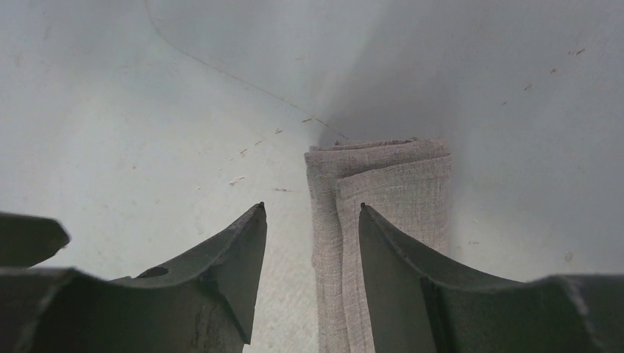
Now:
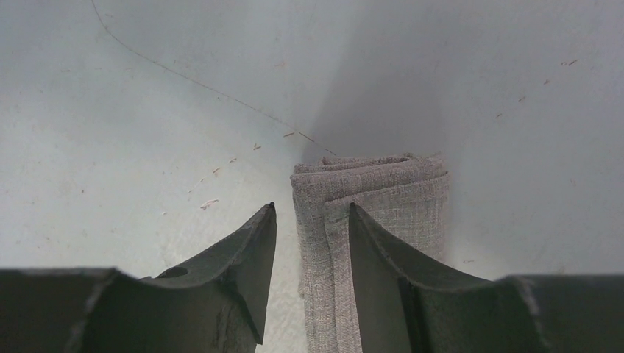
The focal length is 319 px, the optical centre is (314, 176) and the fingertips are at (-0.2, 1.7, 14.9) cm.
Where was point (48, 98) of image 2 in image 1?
[110, 89]
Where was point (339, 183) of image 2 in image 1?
[348, 160]
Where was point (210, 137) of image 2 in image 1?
[239, 122]
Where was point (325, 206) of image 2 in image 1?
[336, 182]
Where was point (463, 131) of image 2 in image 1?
[468, 117]
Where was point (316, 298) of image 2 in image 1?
[324, 265]
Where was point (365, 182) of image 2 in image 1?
[371, 159]
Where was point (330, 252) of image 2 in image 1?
[340, 226]
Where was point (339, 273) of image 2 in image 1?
[348, 246]
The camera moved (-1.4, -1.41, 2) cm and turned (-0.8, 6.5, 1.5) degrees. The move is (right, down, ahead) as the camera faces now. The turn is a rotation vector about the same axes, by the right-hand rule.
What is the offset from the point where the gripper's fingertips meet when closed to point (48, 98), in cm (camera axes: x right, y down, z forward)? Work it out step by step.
Match in image 1: (110, 89)
Lens distortion: small
Without the rotation = (110, 89) rotated by (0.8, -6.5, -1.5) degrees = (51, 83)
Parallax in y = 83 - 98 = -15 px
Pixels from centre = 83 - 176 = -93 px
Depth = (focal length * move down - pixels from centre * move ahead) / parallax = (319 * (-1.41) - (-93) * 2) / (-15) = (-449.79 - (-186)) / (-15) = -263.79 / (-15) = 17.6 cm
Right of the camera ~ -15.0 cm
Down from the camera ~ -4.4 cm
Offset = (right, down, depth) - fingertips = (-15.0, -4.4, 17.6) - (-0.2, 1.7, 14.9) = (-14.8, -6.1, 2.7) cm
Between the fingers? no
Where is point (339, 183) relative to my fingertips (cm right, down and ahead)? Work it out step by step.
Match in image 1: (348, 160)
Lens distortion: small
Without the rotation = (348, 160) rotated by (0.8, -6.5, -1.5) degrees = (311, 155)
Parallax in x = 311 - 339 = -28 px
Pixels from centre = 311 - 314 = -3 px
Depth = (focal length * move right - pixels from centre * move ahead) / parallax = (319 * (-1.4) - (-3) * 2) / (-28) = (-446.6 - (-6)) / (-28) = -440.6 / (-28) = 15.7 cm
Right of the camera = (x - centre x) * depth / focal length = (339 - 314) * 15.7 / 319 = 1.2 cm
Down from the camera = (y - centre y) * depth / focal length = (183 - 176) * 15.7 / 319 = 0.3 cm
Offset = (right, down, depth) - fingertips = (1.2, 0.3, 15.7) - (-0.2, 1.7, 14.9) = (1.4, -1.4, 0.8) cm
Between the fingers? no
